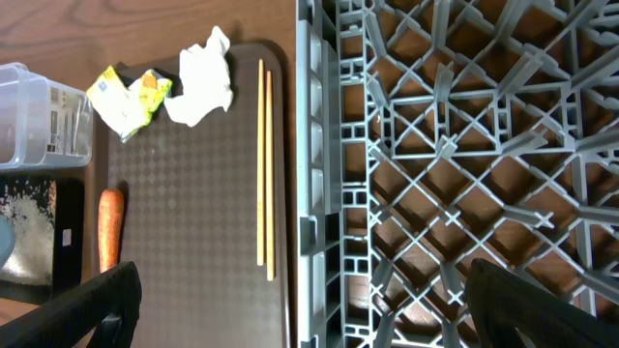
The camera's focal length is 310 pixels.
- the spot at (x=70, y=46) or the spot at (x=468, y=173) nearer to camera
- the spot at (x=468, y=173)
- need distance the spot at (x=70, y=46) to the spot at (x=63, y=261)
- 13.3 inches
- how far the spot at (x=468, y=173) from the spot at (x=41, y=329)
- 11.5 inches
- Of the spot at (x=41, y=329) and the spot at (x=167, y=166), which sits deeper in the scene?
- the spot at (x=167, y=166)
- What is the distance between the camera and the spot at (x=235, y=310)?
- 14.5 inches
